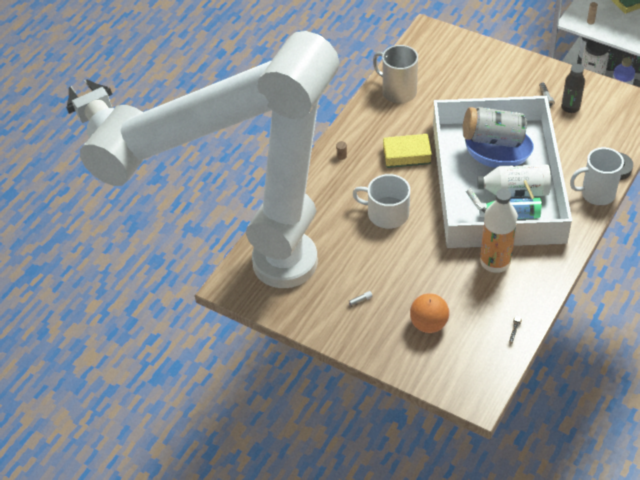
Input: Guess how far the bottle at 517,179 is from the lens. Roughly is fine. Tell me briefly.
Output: Depth: 2.6 m.
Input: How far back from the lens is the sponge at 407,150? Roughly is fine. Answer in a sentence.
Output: I'd say 2.7 m.
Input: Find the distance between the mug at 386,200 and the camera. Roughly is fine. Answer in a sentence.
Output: I'd estimate 2.6 m.
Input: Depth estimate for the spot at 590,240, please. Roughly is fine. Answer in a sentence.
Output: I'd estimate 2.6 m.
